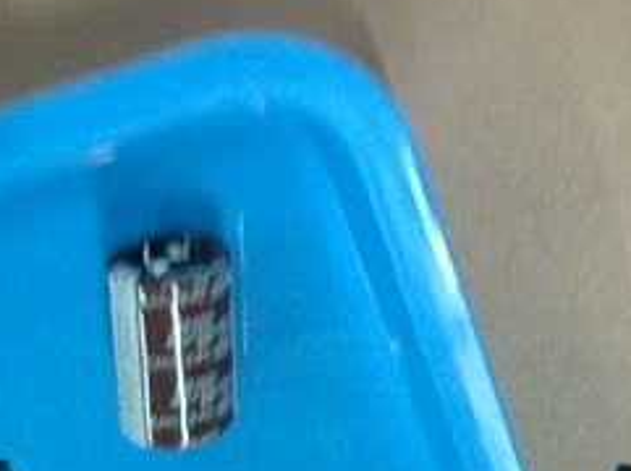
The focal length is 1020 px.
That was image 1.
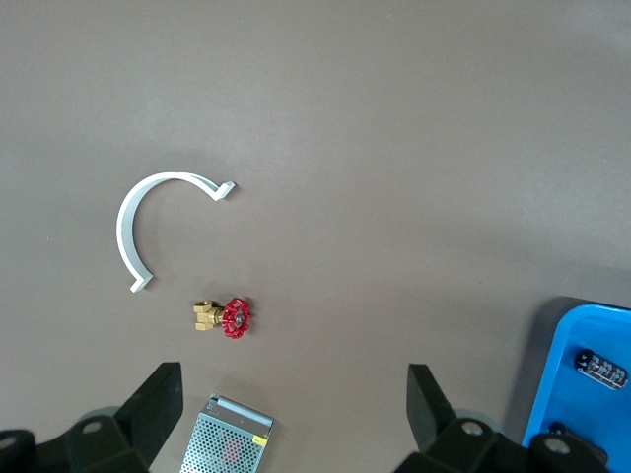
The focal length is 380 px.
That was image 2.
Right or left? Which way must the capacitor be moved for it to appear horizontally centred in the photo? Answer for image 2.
Left.
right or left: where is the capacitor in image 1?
Left.
